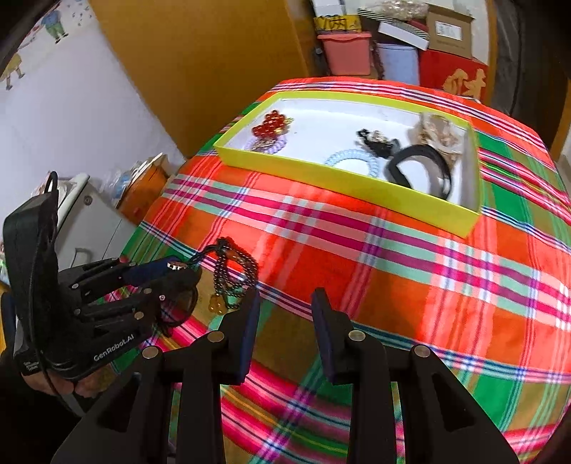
quick q: the plaid cloth at (410, 285) under 4.1 in from the cam?
Answer:
Nope
So how far is point (183, 160) from the plaid cloth at (410, 285)? Use inches.
Answer:
52.1 in
So is point (261, 170) further from the camera than 20 in, would you say?
Answer:
Nope
Need depth of point (439, 120) from the camera. Use inches.
Answer:
6.7 in
Distance, point (236, 230) to point (261, 170)? Use inches.
Answer:
2.9 in
What's the camera's distance to point (276, 237)? Use inches.
Answer:
7.2 in
How far is point (358, 179) from point (387, 281)? Use inches.
Answer:
3.1 in
Between point (276, 237) and point (439, 120), how far is it? Use inches.
Answer:
8.7 in
